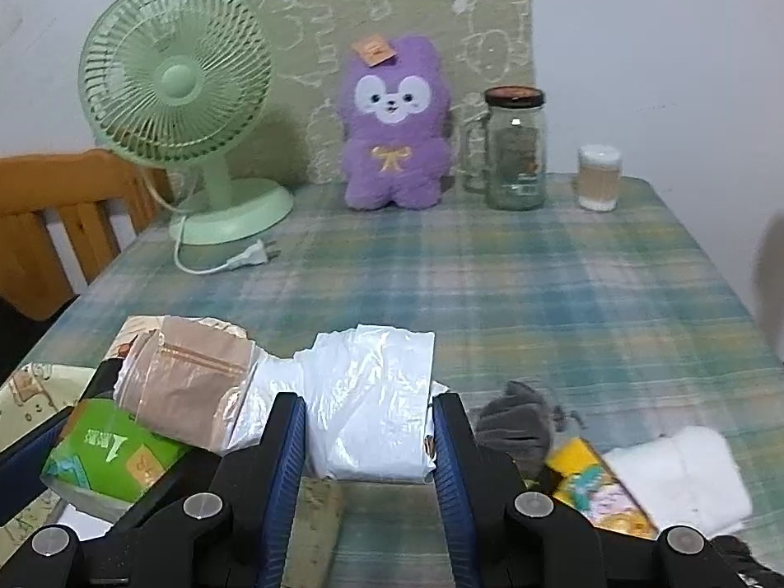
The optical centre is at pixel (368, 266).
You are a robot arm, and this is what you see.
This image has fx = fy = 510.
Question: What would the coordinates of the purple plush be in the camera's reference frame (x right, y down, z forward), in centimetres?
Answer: (3.5, -20.8, 57.7)

